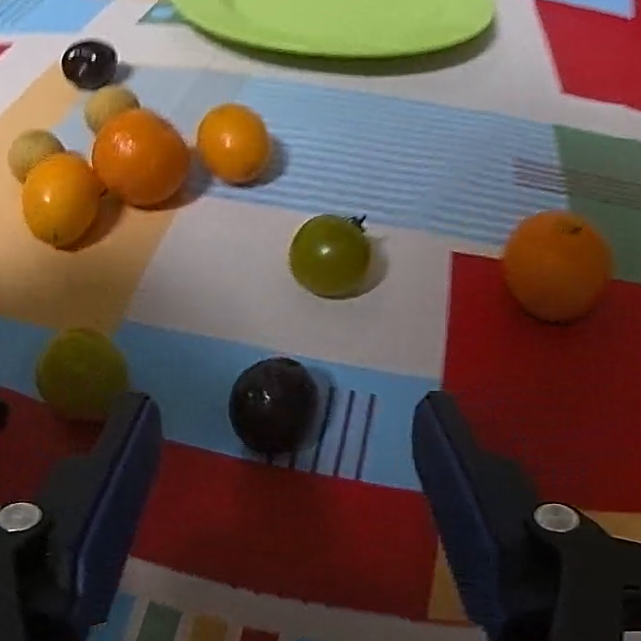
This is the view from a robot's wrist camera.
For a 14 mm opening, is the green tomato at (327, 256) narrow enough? nope
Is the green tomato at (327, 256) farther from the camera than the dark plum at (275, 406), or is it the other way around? the green tomato
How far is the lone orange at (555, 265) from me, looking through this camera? 183 mm
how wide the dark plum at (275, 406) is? 25 mm
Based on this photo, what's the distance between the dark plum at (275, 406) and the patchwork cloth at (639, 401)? 131 mm
